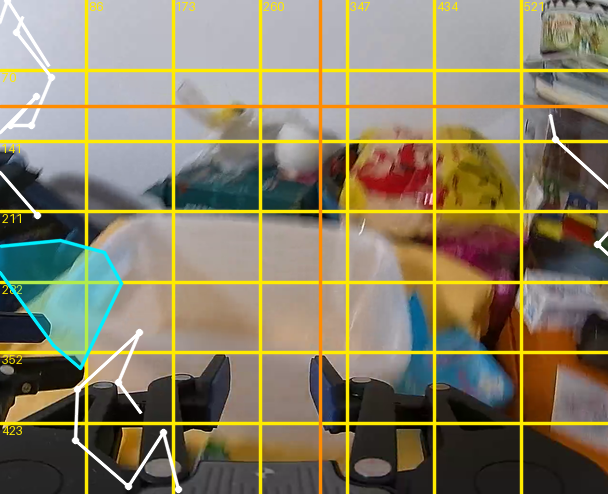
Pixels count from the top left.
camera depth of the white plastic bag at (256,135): 62 cm.
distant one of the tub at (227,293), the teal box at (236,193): The teal box.
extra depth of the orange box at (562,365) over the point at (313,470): 20 cm.
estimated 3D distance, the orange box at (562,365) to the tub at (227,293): 37 cm.
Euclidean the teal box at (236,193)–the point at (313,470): 55 cm.
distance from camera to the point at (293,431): 27 cm.
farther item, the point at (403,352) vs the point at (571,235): The point at (571,235).
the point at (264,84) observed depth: 67 cm.
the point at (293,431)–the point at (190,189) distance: 47 cm.
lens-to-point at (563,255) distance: 36 cm.
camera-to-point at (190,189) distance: 61 cm.
